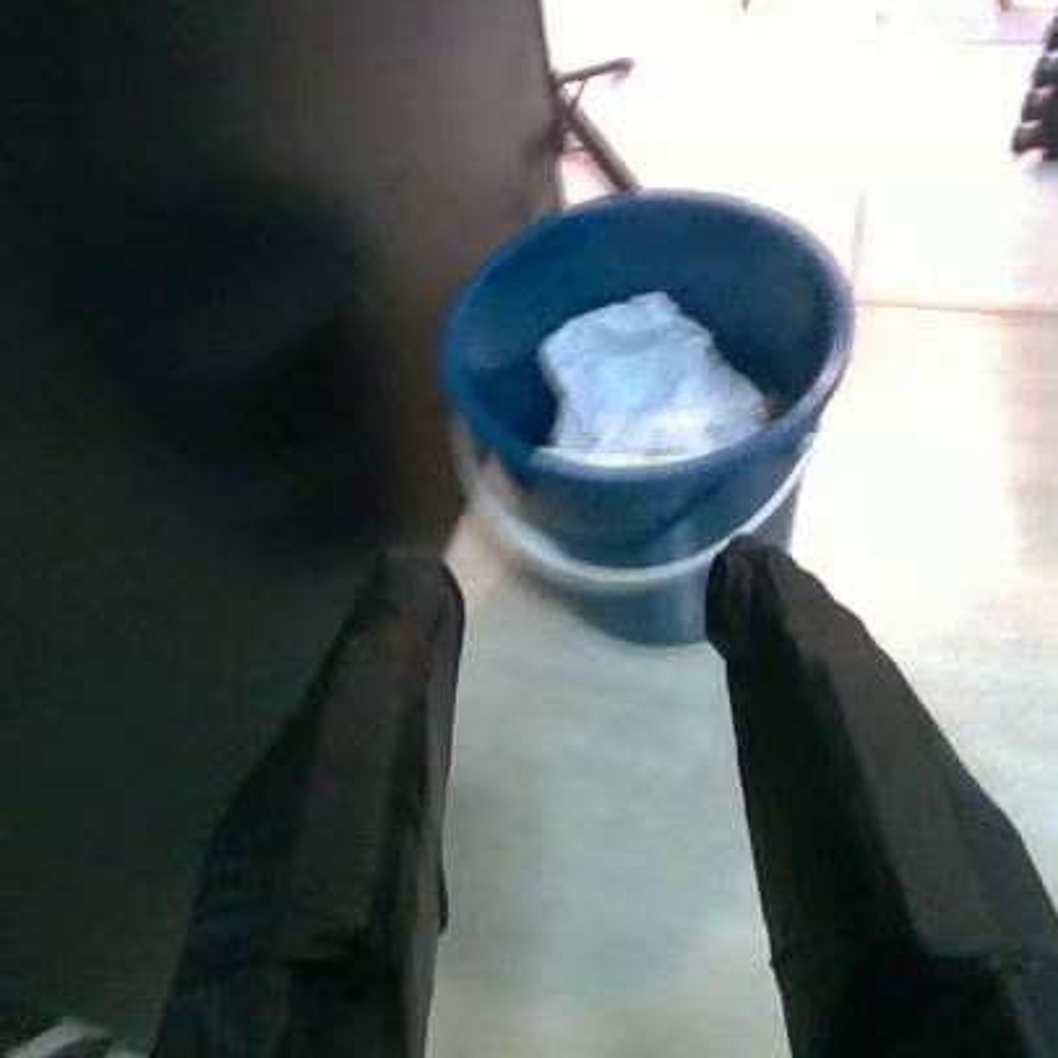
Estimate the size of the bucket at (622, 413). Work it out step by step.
True span ≈ 32.0 cm
Edge pixels: (561, 591), (698, 195)
Span in the image = √((698 − 561)² + (591 − 195)²) = 419 px
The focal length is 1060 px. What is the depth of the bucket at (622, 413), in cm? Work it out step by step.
Depth = focal length × true span / span in the image = 1060 × 32.0 / 419 = 81.0 cm
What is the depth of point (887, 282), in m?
1.096
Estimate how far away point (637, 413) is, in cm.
85.4
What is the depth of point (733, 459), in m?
0.644
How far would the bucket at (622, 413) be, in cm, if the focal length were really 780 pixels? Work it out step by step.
Depth = focal length × true span / span in the image = 780 × 32.0 / 419 = 59.6 cm
